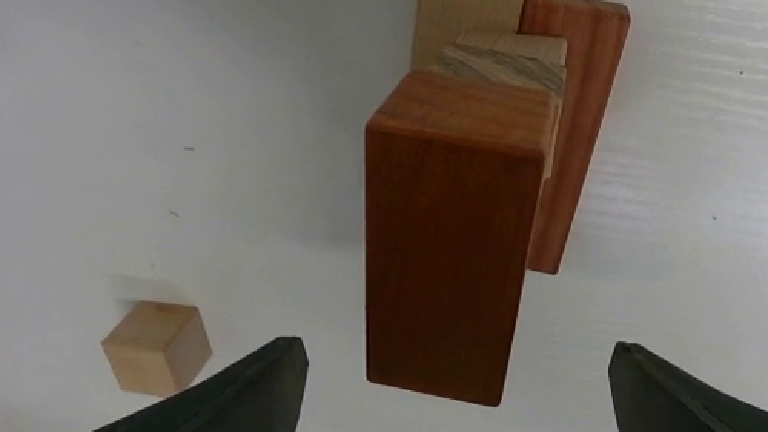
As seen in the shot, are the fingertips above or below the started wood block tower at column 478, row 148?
Below.
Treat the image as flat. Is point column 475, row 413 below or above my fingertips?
Below.
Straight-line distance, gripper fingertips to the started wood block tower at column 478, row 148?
Approximately 66 mm.
